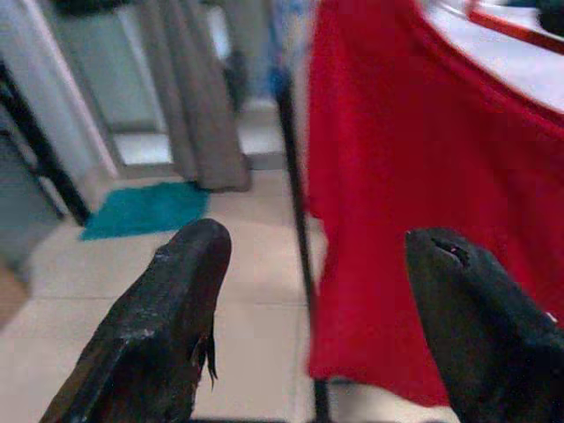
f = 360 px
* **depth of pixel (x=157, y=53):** 114.0 cm.
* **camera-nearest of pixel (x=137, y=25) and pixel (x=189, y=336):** Pixel (x=189, y=336).
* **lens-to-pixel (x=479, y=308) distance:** 6.7 cm.
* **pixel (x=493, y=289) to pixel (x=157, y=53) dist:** 127.2 cm.
